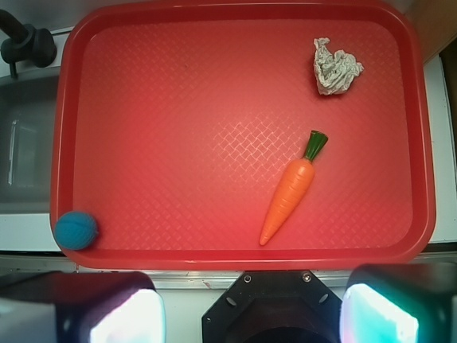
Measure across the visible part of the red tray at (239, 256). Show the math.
Real size ≈ 41.3 cm
Edge pixels: (55, 135), (429, 135)
Size in the image = 429 - 55 = 374 px
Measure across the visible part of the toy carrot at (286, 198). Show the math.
Real size ≈ 13.4 cm
Edge pixels: (263, 245), (320, 132)
Size in the image = √((320 - 263)² + (245 - 132)²) = 127 px
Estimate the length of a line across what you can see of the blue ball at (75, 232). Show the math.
Real size ≈ 4.0 cm
Edge pixels: (75, 212), (75, 250)
Size in the image = 250 - 212 = 38 px
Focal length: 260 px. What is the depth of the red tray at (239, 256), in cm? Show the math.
Distance = focal length · real size / size in the image = 260 · 41.3 / 374 = 28.7 cm
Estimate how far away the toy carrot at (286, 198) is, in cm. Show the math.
Distance = focal length · real size / size in the image = 260 · 13.4 / 127 = 27.4 cm
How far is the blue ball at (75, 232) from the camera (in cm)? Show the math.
Distance = focal length · real size / size in the image = 260 · 4.0 / 38 = 27.4 cm
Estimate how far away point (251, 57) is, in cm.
30.2
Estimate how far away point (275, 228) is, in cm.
27.7
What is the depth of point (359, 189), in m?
0.286
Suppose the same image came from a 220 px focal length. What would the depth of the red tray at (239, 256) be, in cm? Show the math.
Distance = focal length · real size / size in the image = 220 · 41.3 / 374 = 24.3 cm
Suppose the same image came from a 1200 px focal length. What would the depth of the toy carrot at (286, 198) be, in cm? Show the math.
Distance = focal length · real size / size in the image = 1200 · 13.4 / 127 = 126.6 cm
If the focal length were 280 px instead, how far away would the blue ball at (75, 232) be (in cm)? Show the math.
Distance = focal length · real size / size in the image = 280 · 4.0 / 38 = 29.5 cm
